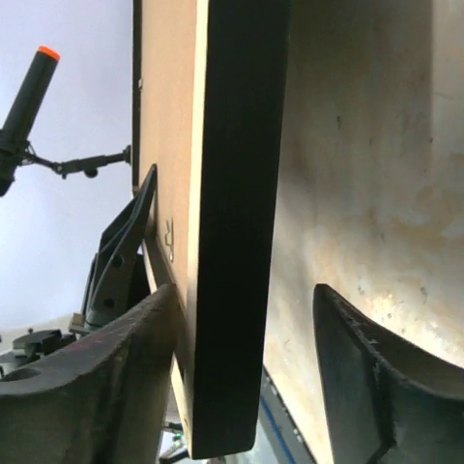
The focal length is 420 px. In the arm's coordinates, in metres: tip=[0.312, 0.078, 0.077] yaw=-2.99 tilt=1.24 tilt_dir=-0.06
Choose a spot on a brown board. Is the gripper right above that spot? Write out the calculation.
Brown board: pixel (210, 43)
Going straight down, the gripper lands at: (403, 252)
Error right in the image: about 0.008 m (measured in the arm's xy plane; from this camera angle, the point appears left of the landing spot)
Error up in the image: about 0.086 m
Image right, in the arm's axes = (cos(yaw), sin(yaw)) = (cos(-2.99), sin(-2.99)) = (-0.989, -0.151)
Image up, in the arm's axes = (-sin(yaw), cos(yaw)) = (0.151, -0.989)
Move = error right * image right + error up * image up = 0.008 * (-0.989, -0.151) + 0.086 * (0.151, -0.989) = (0.005, -0.086) m
Goal = tip + move = (0.312, 0.078) + (0.005, -0.086) = (0.317, -0.008) m
Length of the move = sqrt(0.005^2 + (-0.086)^2) = 0.086 m
Lined up (within 0.02 m)? 0.086 >= 0.02, so no
